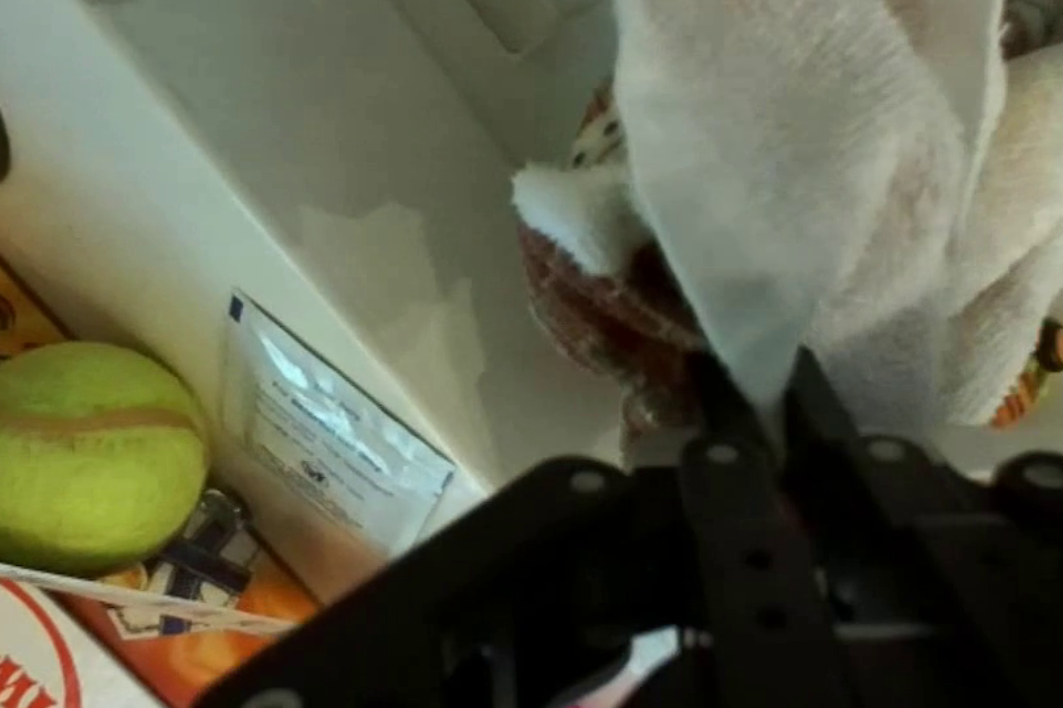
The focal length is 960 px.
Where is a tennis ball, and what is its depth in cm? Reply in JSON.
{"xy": [71, 455], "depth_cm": 23.1}
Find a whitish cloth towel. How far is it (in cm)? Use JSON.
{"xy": [827, 107], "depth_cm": 13.8}
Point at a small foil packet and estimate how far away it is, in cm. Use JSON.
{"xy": [327, 435], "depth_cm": 23.0}
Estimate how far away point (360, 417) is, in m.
0.22
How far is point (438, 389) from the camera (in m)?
0.21
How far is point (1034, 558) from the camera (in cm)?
9.8
